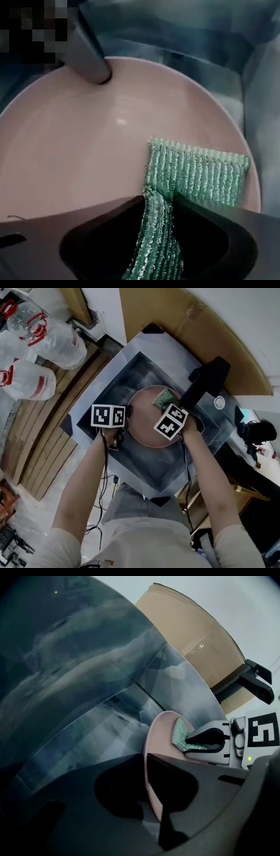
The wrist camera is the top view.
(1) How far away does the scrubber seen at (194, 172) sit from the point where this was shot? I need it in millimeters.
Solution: about 110 mm
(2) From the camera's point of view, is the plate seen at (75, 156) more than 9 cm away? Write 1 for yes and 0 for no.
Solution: 1
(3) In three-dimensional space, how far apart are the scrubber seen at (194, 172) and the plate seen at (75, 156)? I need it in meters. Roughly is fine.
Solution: about 0.11 m
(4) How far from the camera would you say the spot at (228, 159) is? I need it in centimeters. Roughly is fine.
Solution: about 10 cm
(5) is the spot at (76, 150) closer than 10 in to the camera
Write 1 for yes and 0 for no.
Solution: 1
